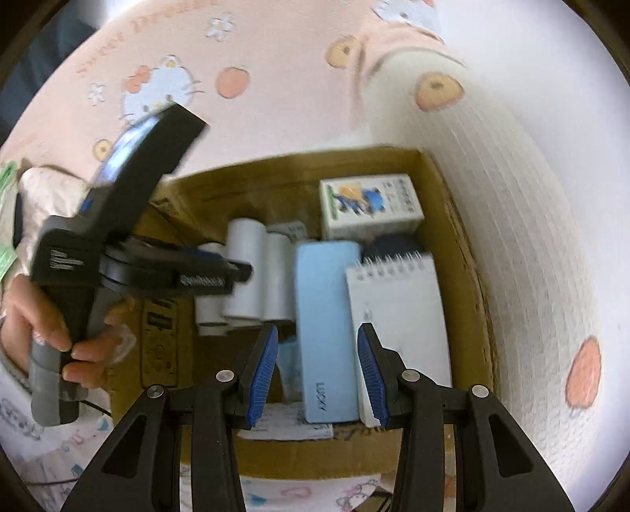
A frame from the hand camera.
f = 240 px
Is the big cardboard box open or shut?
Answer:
The cardboard box is open.
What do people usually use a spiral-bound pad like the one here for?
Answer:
It is normally used for writing notes or sketching.
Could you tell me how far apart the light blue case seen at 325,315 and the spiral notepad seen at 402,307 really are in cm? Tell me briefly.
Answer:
6.1 centimetres or so.
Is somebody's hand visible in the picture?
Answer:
Yes, a hand is gripping a black device on the left.
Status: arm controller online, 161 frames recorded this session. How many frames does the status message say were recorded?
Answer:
It says 161 frames were recorded.
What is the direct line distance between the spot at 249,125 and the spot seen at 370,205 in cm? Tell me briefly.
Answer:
30.7 centimetres or so.
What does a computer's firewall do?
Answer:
It filters network traffic to block unwanted or unsafe connections.
